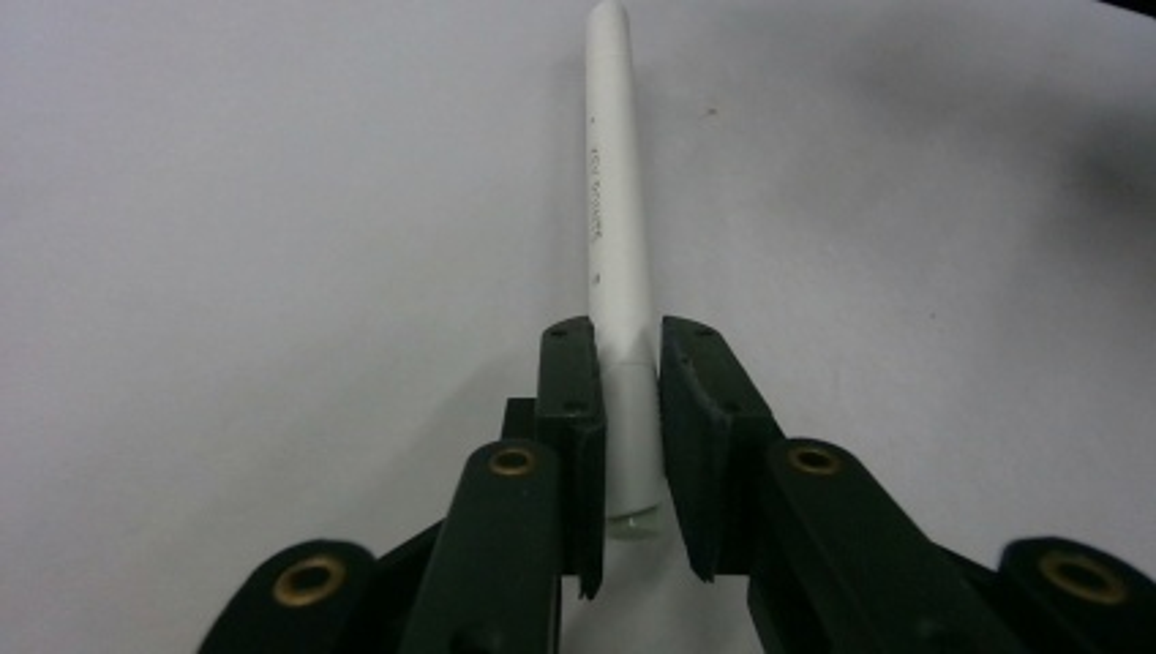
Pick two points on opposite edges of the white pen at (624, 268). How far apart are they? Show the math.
Physical size ≈ 1.1 cm
Opposite edges: (589, 272), (646, 267)
Apparent size = √((646 - 589)² + (272 - 267)²) = 57 px
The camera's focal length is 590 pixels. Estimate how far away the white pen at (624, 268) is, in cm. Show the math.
Distance = focal length · physical size / apparent size = 590 · 1.1 / 57 = 11.4 cm
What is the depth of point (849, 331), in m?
0.14
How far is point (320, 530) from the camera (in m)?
0.11
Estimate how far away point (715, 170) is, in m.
0.17
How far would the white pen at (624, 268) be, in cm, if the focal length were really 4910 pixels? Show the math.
Distance = focal length · physical size / apparent size = 4910 · 1.1 / 57 = 94.8 cm
